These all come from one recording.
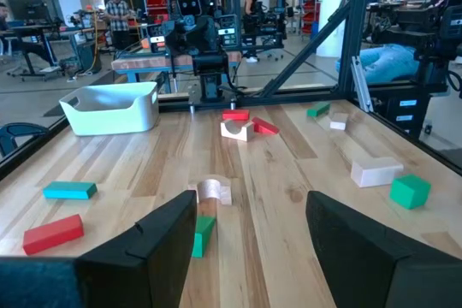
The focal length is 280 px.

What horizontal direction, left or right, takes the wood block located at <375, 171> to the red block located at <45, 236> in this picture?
left
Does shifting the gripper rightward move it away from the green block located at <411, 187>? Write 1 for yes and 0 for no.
0
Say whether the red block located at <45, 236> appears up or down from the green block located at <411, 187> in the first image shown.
down
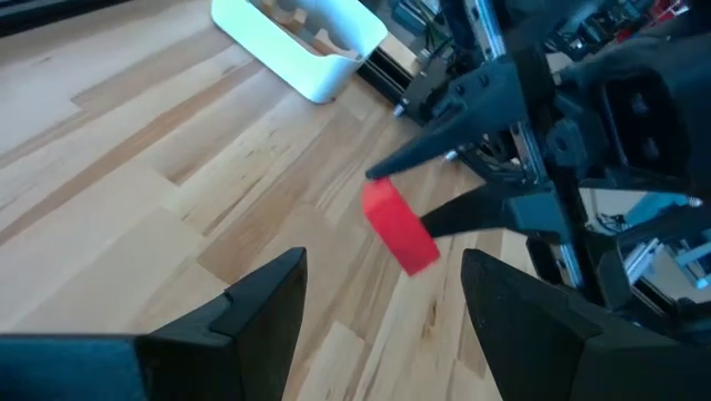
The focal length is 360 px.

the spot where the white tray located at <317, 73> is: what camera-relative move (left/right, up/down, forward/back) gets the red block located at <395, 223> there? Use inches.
2.5 inches left, 6.3 inches up, 10.9 inches forward
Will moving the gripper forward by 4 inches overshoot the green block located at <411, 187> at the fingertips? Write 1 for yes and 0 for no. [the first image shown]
0
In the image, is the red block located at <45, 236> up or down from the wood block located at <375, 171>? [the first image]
down
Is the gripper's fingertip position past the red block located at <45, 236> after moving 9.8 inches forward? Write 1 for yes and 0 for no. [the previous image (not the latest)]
1
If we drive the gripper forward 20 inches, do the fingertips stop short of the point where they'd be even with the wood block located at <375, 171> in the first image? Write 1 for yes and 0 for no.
0
